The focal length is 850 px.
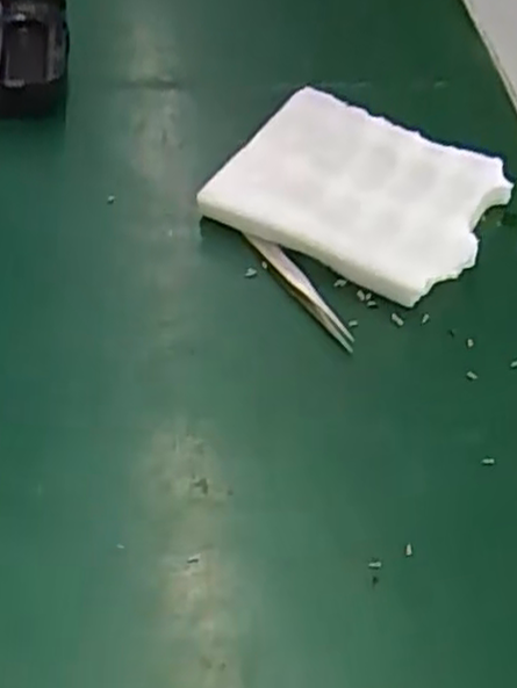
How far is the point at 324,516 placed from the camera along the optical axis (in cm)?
34.2

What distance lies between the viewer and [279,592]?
0.319 meters

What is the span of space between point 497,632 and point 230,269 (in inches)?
8.48

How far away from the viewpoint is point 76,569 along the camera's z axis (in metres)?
0.321

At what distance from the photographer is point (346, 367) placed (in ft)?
1.287

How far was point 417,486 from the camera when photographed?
1.166 ft

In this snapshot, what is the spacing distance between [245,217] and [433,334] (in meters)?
0.110

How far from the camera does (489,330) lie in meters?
0.409

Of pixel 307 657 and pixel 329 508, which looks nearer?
pixel 307 657

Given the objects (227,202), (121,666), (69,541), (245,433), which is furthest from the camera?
(227,202)

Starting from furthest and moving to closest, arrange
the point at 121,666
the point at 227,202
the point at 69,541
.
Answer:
the point at 227,202 > the point at 69,541 > the point at 121,666

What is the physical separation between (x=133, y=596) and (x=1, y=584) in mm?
50

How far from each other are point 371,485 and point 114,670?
0.422 ft

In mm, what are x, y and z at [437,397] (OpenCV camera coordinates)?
(82, 25, 386)

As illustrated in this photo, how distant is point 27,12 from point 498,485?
41.6 cm

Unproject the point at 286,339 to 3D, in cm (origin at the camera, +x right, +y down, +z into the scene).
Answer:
(1.3, -0.2, 40.2)

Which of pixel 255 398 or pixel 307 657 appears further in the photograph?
pixel 255 398

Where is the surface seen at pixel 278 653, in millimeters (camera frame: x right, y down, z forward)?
(7, 115, 305)

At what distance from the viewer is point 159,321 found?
0.409m

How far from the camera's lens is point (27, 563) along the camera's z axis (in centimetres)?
32.2

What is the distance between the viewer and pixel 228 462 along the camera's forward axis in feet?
1.160

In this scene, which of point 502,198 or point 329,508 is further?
point 502,198

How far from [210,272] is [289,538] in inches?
5.98
